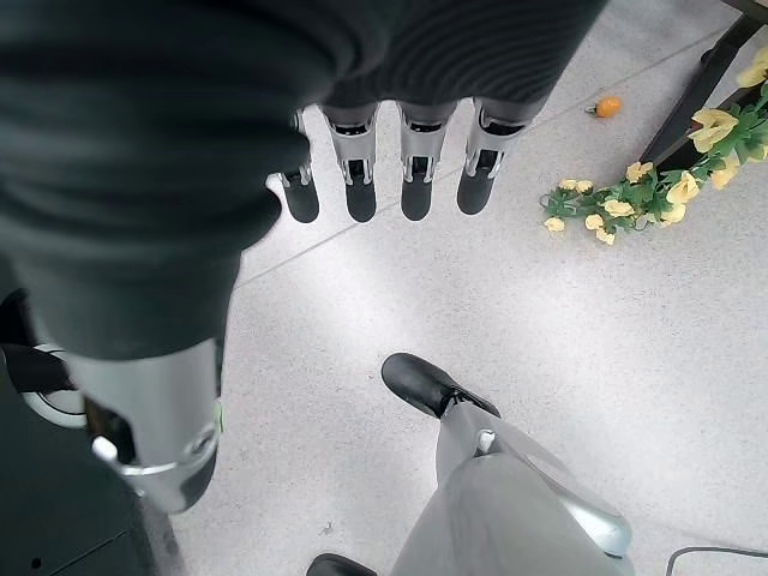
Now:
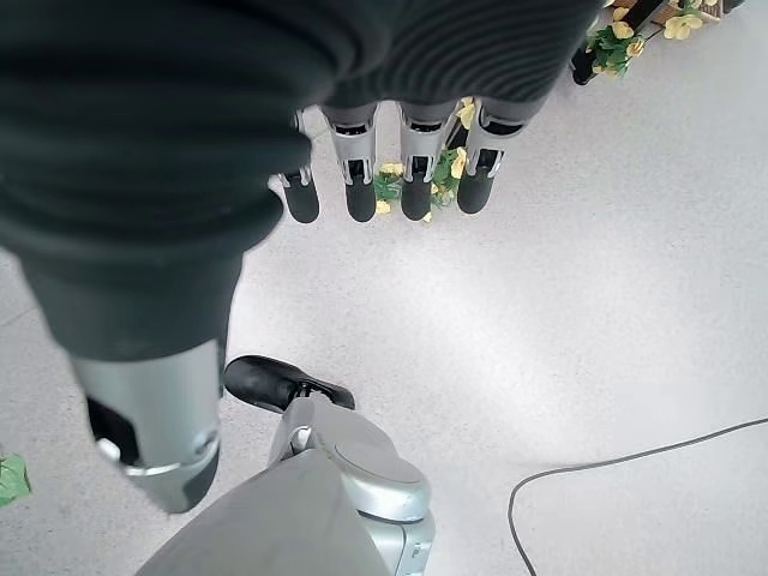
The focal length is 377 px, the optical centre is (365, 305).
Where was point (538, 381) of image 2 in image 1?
[723, 444]
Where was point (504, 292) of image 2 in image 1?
[695, 335]
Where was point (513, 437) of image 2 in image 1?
[679, 501]
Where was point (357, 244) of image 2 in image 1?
[523, 260]
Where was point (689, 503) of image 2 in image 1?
out of view
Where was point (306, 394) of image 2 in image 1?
[457, 402]
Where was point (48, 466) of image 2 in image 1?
[232, 414]
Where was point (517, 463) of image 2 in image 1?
[680, 531]
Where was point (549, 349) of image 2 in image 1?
[743, 411]
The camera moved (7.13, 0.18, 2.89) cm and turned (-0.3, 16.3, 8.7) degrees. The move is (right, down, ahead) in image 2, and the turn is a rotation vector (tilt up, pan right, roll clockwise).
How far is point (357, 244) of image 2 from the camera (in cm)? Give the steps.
In image 1: (523, 260)
Lens distortion: small
Corrected for the turn = (523, 260) rotated by (0.3, -16.3, -8.7) degrees = (400, 247)
Shift in x = 400 - 357 = 43 px
Pixels from centre = 400 - 365 = 35 px
Depth = (focal length · move right - pixels from centre · move ahead) / shift = (377 · 7.13 - 35 · 2.89) / 43 = (2688.01 - 101.15) / 43 = 2586.86 / 43 = 60.2 cm
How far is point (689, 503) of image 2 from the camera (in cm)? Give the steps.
In image 1: out of view, so can't triangulate
Estimated depth ≈ 59.0 cm
